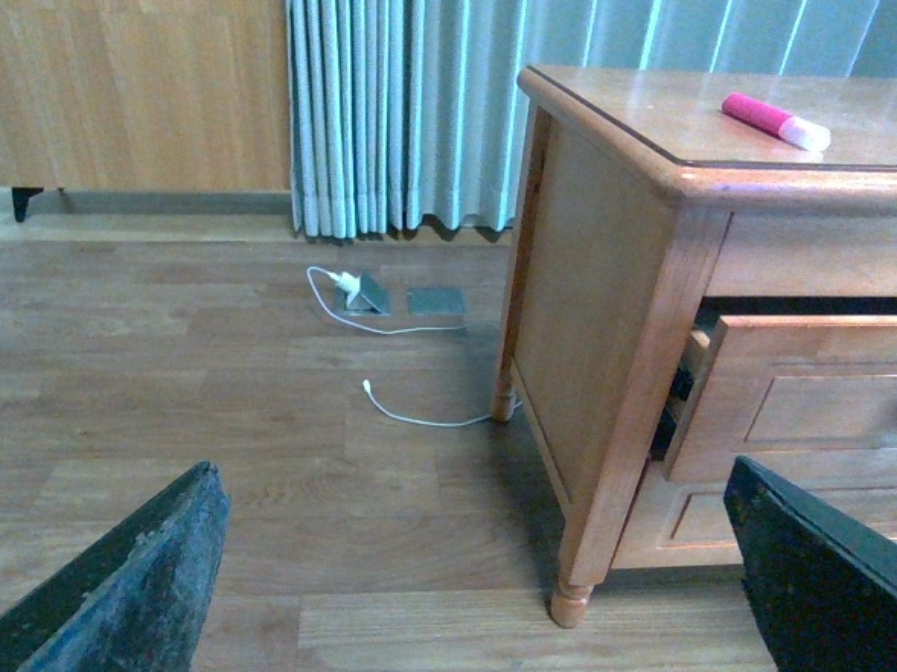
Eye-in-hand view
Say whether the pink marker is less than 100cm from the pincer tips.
Yes.

